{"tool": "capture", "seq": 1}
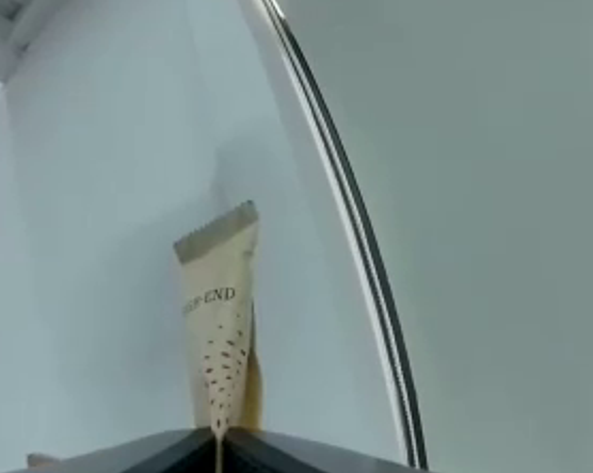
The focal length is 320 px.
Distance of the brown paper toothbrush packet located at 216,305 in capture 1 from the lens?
Approx. 125 mm
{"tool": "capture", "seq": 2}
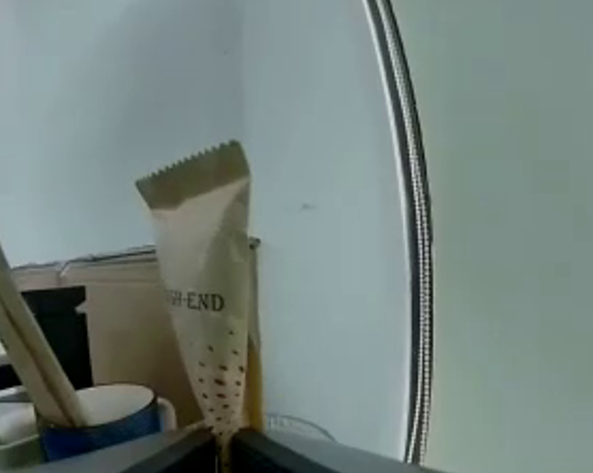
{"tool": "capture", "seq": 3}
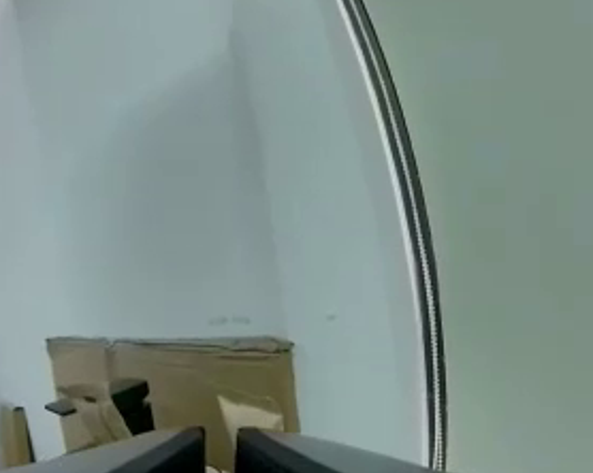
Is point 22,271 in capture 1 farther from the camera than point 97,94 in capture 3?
Yes
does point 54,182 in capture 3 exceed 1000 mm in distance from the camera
No
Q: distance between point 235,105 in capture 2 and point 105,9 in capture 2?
Approx. 344 mm
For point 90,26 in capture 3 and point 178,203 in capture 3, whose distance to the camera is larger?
Point 90,26 in capture 3
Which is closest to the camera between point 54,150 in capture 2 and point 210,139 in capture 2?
Point 210,139 in capture 2
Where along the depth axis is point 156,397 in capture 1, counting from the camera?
Approx. 385 mm
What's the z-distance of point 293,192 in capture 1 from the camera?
Approx. 342 mm
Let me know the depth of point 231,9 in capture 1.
Approx. 473 mm
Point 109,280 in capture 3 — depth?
Approx. 465 mm
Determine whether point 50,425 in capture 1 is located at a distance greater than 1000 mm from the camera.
No
